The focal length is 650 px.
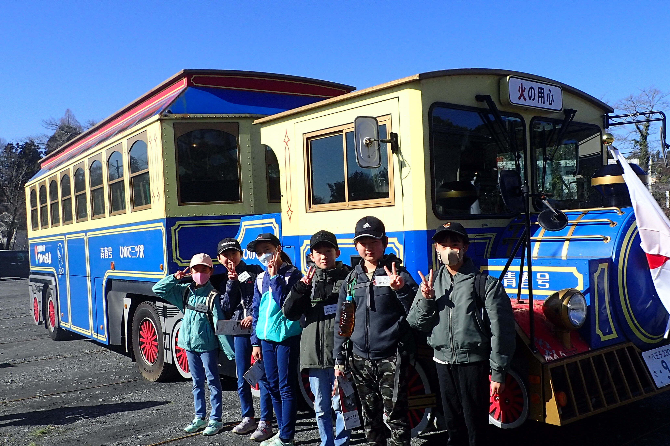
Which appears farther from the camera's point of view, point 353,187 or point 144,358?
point 144,358

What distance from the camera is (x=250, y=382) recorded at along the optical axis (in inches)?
211

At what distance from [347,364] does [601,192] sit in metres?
2.71

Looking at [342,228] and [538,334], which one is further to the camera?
[342,228]

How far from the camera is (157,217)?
7.34 metres

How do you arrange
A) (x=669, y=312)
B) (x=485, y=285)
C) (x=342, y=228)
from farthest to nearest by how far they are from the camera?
(x=342, y=228) > (x=669, y=312) > (x=485, y=285)

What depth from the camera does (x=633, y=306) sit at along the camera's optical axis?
4.64m

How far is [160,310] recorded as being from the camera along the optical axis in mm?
7837

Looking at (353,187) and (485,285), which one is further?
(353,187)

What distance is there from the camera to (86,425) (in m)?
6.40

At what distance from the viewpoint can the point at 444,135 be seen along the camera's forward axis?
4923 millimetres

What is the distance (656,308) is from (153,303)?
564 cm

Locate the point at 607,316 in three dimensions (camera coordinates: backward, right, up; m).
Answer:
(-4.47, 1.93, -0.66)

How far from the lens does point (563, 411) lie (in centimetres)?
404

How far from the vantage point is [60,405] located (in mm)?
7279

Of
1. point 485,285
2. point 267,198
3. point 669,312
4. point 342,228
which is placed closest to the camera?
point 485,285

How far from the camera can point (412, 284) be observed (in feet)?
13.7

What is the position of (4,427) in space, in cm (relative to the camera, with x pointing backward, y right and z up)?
(-646, -320, -200)

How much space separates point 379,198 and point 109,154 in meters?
4.98

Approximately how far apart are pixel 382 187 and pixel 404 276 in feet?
3.62

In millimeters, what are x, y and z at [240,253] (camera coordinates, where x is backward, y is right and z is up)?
(-5615, -804, -264)

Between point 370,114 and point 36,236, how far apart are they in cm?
1013

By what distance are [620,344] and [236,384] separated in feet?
14.8
